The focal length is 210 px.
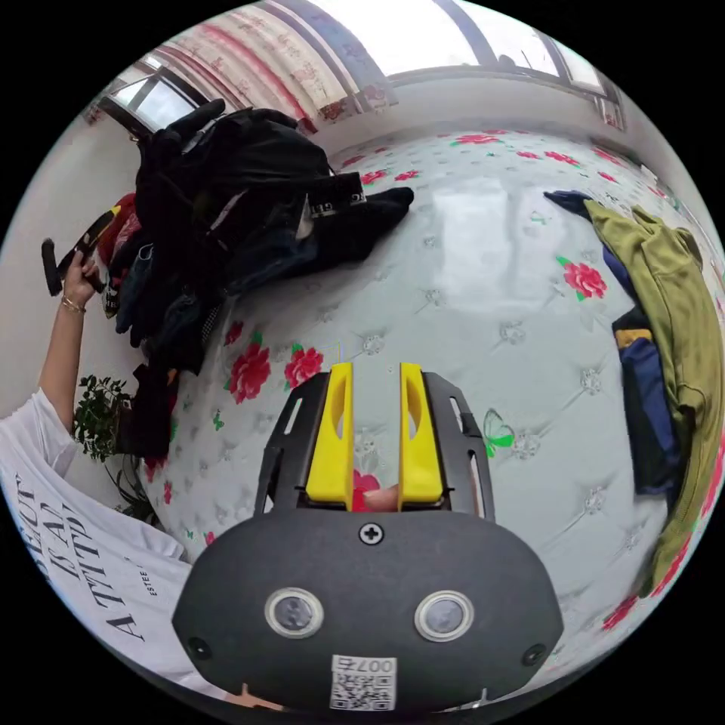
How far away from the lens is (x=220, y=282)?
416mm

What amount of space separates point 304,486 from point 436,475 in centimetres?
4.4

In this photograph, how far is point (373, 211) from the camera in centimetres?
31.6

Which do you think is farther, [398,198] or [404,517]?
[398,198]

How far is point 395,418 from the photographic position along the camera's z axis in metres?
0.234

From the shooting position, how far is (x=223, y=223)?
0.928 ft

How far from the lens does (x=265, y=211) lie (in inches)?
10.87

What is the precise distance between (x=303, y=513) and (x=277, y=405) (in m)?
0.288

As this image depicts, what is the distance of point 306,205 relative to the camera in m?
0.292

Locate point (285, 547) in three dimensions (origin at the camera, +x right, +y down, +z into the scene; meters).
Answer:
(-0.020, 0.044, 0.040)

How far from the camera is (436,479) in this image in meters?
0.062

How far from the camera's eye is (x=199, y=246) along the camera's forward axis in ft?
1.052

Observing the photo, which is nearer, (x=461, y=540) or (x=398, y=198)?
(x=461, y=540)

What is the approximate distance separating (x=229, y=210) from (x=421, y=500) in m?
0.459

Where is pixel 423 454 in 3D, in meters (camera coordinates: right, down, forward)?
(0.020, 0.029, 0.070)

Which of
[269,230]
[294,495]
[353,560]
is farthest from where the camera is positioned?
[269,230]

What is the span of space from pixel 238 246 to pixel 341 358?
0.311m

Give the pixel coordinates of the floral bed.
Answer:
(468, 249)
